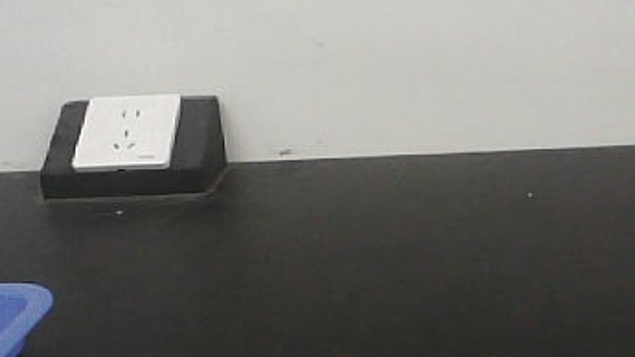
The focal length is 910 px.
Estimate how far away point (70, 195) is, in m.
0.81
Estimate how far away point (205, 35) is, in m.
0.86
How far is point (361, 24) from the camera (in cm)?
84.6
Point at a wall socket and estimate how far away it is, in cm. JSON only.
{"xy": [129, 135], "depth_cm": 83.2}
